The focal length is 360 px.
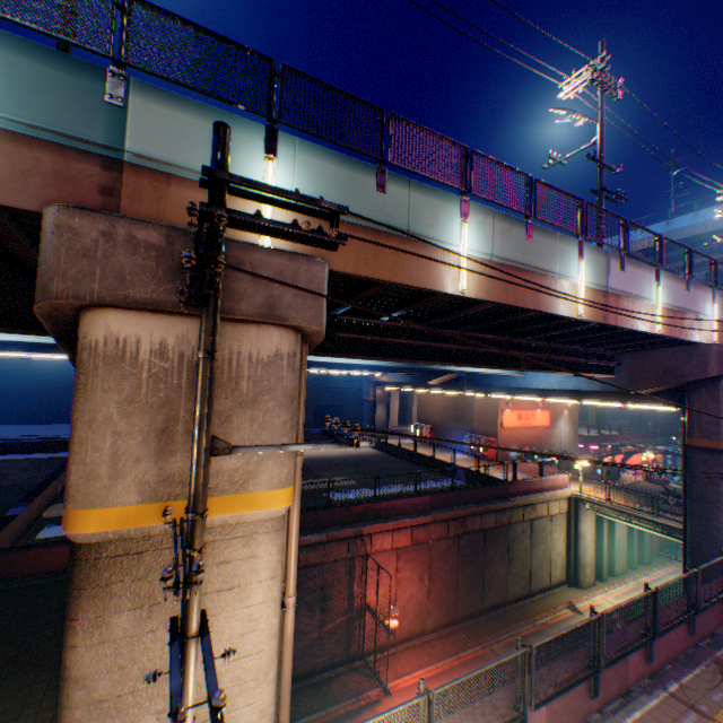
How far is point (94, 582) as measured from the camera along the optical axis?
5.05 m

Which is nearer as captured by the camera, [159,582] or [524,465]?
[159,582]

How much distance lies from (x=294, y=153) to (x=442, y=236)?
13.0 feet

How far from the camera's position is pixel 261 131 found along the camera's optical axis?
6957mm

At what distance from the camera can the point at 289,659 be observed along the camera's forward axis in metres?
6.73

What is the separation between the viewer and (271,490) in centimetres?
617

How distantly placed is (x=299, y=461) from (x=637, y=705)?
31.1 ft

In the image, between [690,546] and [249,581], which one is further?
[690,546]

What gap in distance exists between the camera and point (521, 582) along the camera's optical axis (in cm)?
2228

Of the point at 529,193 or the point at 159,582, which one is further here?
the point at 529,193

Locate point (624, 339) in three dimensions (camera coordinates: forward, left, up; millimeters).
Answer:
(16609, -12068, 1012)

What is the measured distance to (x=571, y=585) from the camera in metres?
24.1

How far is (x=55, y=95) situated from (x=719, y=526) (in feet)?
81.1

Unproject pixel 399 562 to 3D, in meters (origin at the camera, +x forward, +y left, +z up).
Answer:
(18.12, -1.90, -10.05)

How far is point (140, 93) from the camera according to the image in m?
6.02

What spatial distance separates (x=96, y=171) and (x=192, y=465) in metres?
5.07

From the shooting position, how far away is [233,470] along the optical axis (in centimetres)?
588

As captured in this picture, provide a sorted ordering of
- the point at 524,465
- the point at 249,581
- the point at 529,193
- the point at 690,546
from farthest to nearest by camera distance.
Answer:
the point at 524,465 > the point at 690,546 > the point at 529,193 > the point at 249,581

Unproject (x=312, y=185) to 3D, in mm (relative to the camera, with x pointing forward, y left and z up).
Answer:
(7422, 1009, 3607)

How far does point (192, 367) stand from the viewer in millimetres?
5637

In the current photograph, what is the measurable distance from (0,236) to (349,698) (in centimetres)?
1908

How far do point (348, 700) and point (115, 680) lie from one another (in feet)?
45.1

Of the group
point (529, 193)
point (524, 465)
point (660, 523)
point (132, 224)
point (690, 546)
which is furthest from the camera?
point (524, 465)
